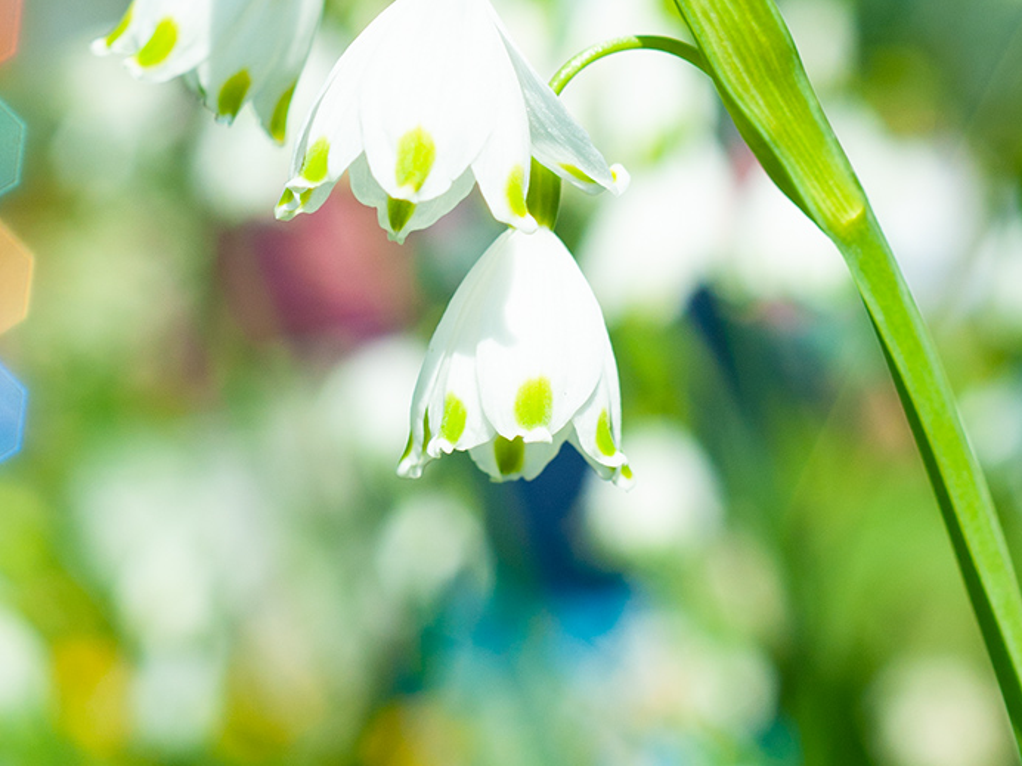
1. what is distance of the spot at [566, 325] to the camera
around 0.158 meters
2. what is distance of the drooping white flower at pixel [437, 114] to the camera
around 0.155 meters
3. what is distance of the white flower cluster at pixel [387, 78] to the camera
around 0.155 meters
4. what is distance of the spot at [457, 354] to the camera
around 0.160 meters
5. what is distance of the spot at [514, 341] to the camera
around 0.158 meters
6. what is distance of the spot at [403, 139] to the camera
around 0.156 meters
